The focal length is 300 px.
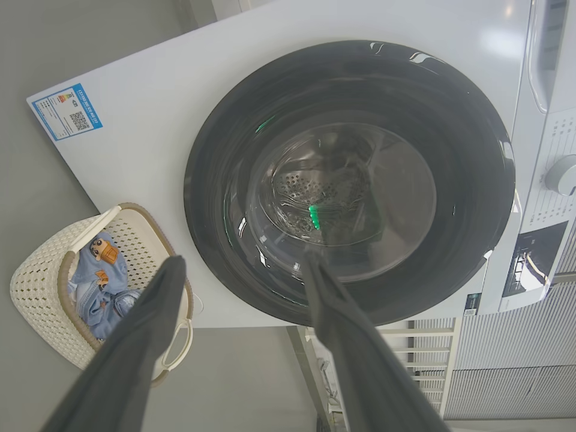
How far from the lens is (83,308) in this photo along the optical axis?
411mm

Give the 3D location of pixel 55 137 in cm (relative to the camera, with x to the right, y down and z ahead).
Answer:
(-37.5, -12.8, 43.0)

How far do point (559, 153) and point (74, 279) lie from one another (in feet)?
2.225

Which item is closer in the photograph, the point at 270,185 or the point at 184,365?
the point at 270,185

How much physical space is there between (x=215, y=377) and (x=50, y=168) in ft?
2.502

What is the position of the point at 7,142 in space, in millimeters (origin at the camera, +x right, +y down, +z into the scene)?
(-417, -110, 383)

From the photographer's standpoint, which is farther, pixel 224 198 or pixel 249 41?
pixel 224 198

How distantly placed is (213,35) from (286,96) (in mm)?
117

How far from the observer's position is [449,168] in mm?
437

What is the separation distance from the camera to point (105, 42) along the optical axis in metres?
0.604

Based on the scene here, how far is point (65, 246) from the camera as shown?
0.373m

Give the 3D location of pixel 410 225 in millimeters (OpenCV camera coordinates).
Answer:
(196, 15, 509)

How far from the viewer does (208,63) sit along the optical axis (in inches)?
14.42

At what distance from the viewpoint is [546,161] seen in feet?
1.375

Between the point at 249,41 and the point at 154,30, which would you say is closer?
the point at 249,41

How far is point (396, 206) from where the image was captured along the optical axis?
0.506 meters

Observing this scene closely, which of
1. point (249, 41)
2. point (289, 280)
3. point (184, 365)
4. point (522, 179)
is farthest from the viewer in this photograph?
point (184, 365)

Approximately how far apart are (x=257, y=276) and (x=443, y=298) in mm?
306

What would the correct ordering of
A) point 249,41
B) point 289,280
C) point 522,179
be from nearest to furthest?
point 249,41
point 522,179
point 289,280

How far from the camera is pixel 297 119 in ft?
1.310

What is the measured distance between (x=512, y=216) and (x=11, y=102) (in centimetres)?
77.3

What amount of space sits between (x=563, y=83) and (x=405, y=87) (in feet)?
0.600

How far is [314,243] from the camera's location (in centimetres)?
57.4
